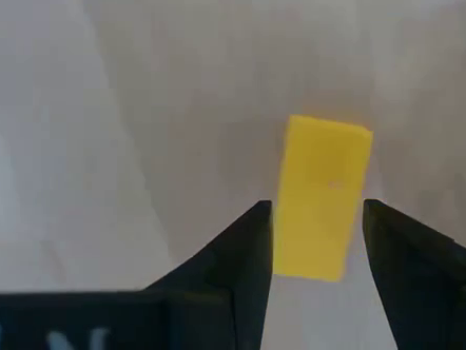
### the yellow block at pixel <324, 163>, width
2.7 centimetres

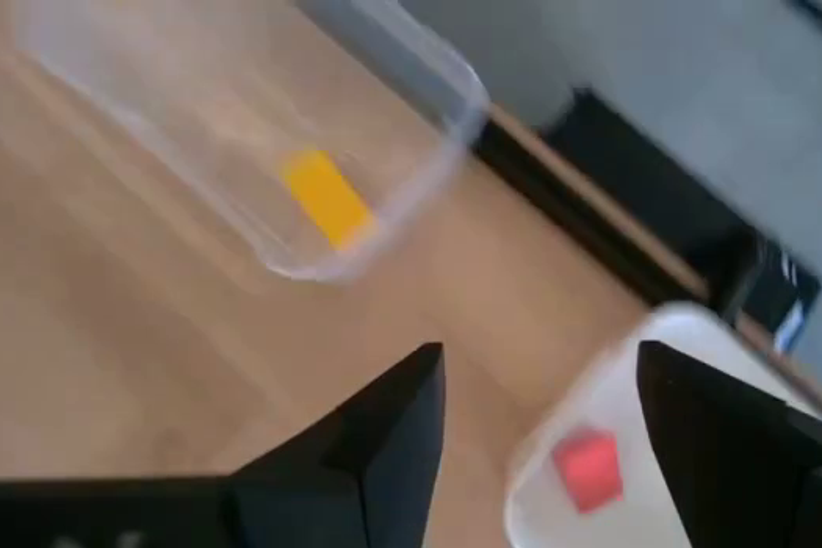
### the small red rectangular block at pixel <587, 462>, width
3.7 centimetres

